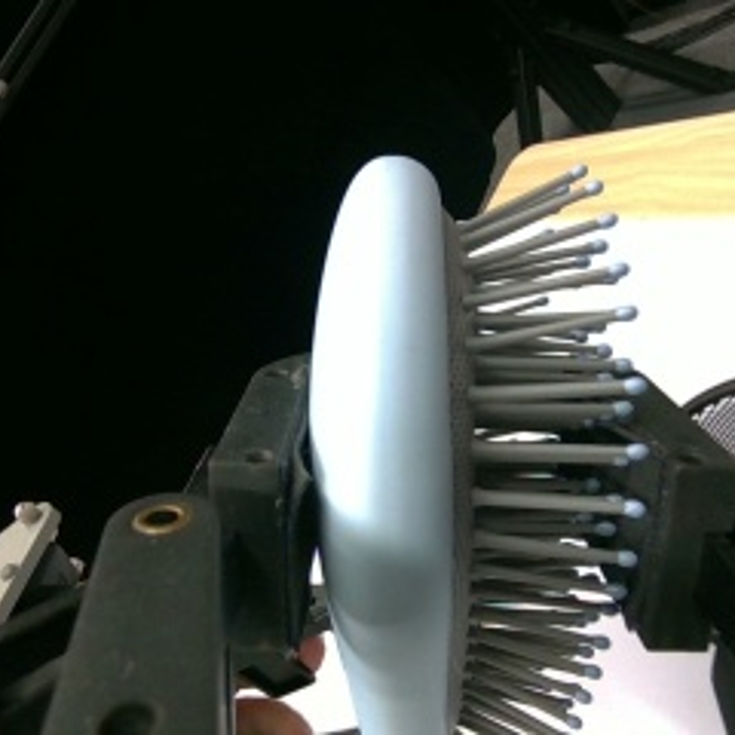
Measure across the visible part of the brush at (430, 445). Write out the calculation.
True size ≈ 4.1 cm
Edges: (310, 445), (644, 445)
Apparent size = 644 - 310 = 334 px
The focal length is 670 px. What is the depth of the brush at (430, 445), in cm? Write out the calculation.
Distance from the camera = focal length · true size / apparent size = 670 · 4.1 / 334 = 8.2 cm
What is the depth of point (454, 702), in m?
0.09
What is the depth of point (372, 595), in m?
0.08
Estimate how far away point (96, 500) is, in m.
1.10
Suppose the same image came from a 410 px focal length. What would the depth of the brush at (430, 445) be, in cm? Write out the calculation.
Distance from the camera = focal length · true size / apparent size = 410 · 4.1 / 334 = 5.0 cm
